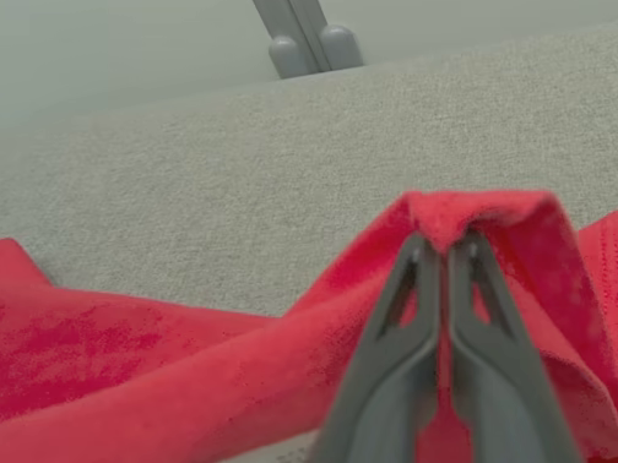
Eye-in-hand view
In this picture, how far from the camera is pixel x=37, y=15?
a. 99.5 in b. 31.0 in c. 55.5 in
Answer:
b. 31.0 in
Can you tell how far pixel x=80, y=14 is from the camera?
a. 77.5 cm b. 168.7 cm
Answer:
a. 77.5 cm
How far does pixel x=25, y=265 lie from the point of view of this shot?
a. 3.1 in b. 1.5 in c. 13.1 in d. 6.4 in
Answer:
c. 13.1 in
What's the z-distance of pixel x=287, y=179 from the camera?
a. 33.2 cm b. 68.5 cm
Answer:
a. 33.2 cm
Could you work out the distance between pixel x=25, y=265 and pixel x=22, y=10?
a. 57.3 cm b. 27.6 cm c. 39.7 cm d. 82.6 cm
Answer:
a. 57.3 cm
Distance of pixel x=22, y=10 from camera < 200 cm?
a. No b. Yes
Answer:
b. Yes
